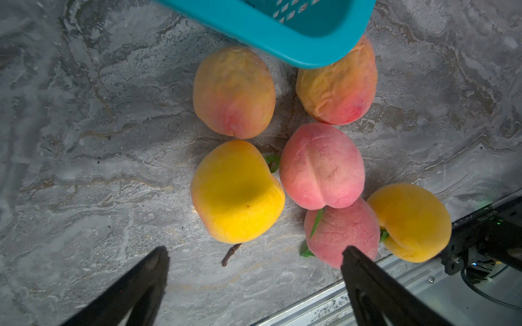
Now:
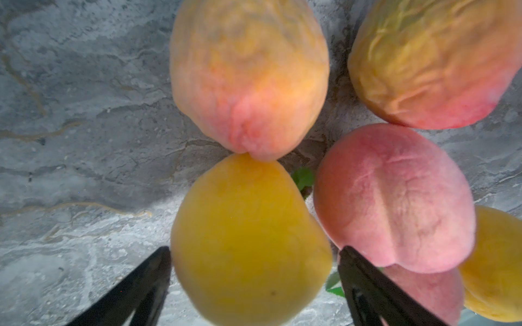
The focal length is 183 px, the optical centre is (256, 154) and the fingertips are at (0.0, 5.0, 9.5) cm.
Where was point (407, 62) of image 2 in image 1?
[317, 88]
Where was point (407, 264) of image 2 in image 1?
[328, 200]
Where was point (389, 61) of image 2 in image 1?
[310, 87]
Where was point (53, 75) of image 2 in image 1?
[121, 98]
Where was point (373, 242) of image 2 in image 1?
[308, 188]
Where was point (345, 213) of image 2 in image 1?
[292, 173]
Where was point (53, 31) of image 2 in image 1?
[124, 74]
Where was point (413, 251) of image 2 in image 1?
[327, 189]
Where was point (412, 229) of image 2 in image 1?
[324, 175]
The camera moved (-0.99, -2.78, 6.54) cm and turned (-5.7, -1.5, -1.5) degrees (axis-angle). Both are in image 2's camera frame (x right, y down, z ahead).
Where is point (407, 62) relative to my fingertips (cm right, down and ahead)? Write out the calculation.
Match in image 1: (317, 88)
Lens distortion: small
Corrected for the turn = (317, 88) rotated by (5.7, 1.5, 1.5) degrees = (327, 68)
Shift in x = 327 - 407 = -80 px
Pixels from centre = 327 - 256 = 71 px
Depth = (focal length · move right - pixels from centre · move ahead) / shift = (183 · (-0.99) - 71 · 6.54) / (-80) = (-181.17 - 464.34) / (-80) = -645.51 / (-80) = 8.1 cm
Right of the camera ≈ 6.7 cm
Down from the camera ≈ -3.8 cm
Offset = (right, down, depth) - fingertips = (6.7, -3.8, 8.1) - (0.0, 5.0, 9.5) = (6.7, -8.8, -1.4) cm
Between the fingers? no
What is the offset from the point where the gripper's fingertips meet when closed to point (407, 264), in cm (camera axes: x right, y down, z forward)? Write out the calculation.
Match in image 1: (328, 200)
Lens distortion: small
Corrected for the turn = (328, 200) rotated by (5.7, 1.5, 1.5) degrees = (331, 183)
Shift in y = 183 - 264 = -81 px
Pixels from centre = 183 - 154 = 29 px
Depth = (focal length · move down - pixels from centre · move ahead) / shift = (183 · (-2.78) - 29 · 6.54) / (-81) = (-508.74 - 189.66) / (-81) = -698.4 / (-81) = 8.6 cm
Right of the camera ≈ 7.1 cm
Down from the camera ≈ 4.9 cm
Offset = (right, down, depth) - fingertips = (7.1, 4.9, 8.6) - (0.0, 5.0, 9.5) = (7.1, -0.1, -0.9) cm
Between the fingers? no
